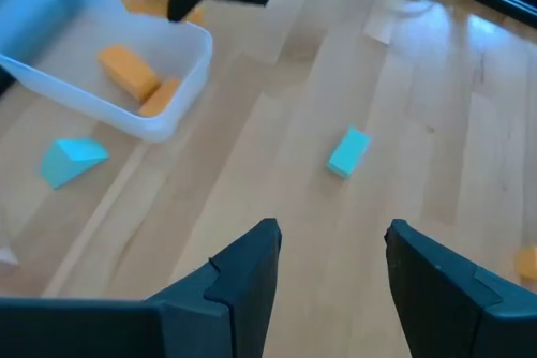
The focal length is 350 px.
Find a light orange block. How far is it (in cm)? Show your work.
Location: (130, 71)
Edge pixels: (106, 48), (152, 93)
Span in pixels = √((152 − 106)² + (93 − 48)²) = 64 px
True span ≈ 7.0 cm
Depth = focal length × true span ÷ span in pixels = 350 × 7.0 ÷ 64 = 38.3 cm
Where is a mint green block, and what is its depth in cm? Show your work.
Location: (75, 154)
Edge pixels: (59, 140), (79, 174)
Span in pixels = √((79 − 59)² + (174 − 140)²) = 39 px
True span ≈ 3.7 cm
Depth = focal length × true span ÷ span in pixels = 350 × 3.7 ÷ 39 = 33.2 cm
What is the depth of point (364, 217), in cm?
40.2
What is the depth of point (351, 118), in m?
0.46
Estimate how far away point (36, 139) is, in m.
0.36
